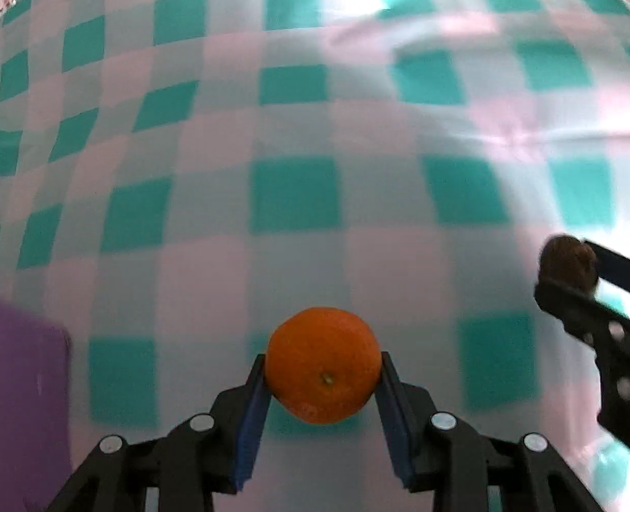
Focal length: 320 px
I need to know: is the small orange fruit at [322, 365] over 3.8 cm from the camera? yes
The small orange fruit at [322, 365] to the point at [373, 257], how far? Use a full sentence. As the crow flies, the small orange fruit at [322, 365] to the point at [373, 257] is 15.1 cm.
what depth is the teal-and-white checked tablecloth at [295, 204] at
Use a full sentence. The teal-and-white checked tablecloth at [295, 204] has a depth from the camera of 25.3 cm.
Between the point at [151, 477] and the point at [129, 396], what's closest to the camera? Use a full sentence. Of the point at [151, 477] and the point at [129, 396], the shallower in depth is the point at [151, 477].
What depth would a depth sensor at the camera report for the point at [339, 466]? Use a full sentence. The estimated depth of the point at [339, 466] from the camera is 18.0 cm.
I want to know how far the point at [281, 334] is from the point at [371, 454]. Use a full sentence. The actual distance between the point at [281, 334] and the point at [371, 454] is close to 14.4 cm.
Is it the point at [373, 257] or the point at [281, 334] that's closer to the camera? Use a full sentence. Between the point at [373, 257] and the point at [281, 334], the one closer to the camera is the point at [281, 334].
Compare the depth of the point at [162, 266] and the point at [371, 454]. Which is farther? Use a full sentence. As for the point at [162, 266] and the point at [371, 454], the farther away is the point at [162, 266].
